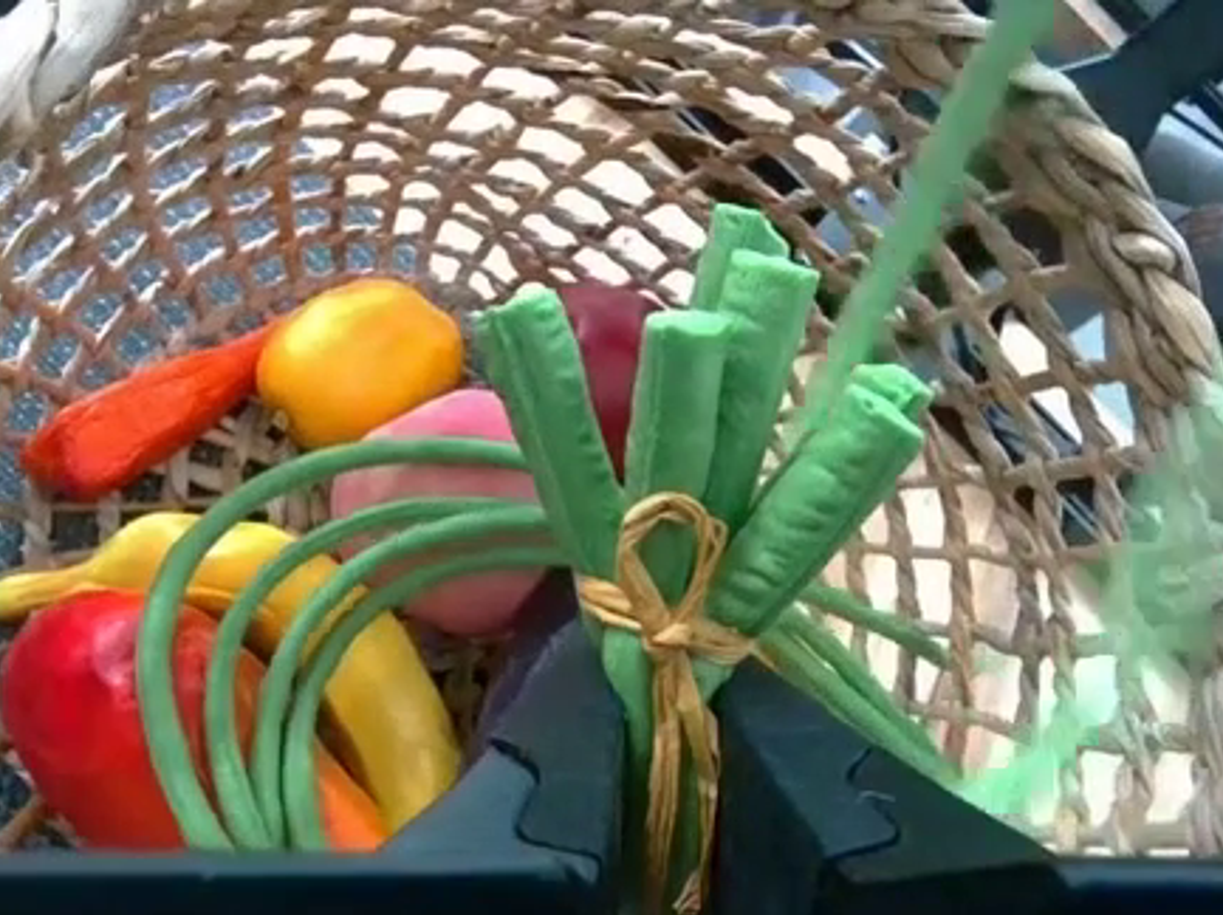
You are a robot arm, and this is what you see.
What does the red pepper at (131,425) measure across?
roughly 27 millimeters
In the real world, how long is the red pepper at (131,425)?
roughly 74 millimeters
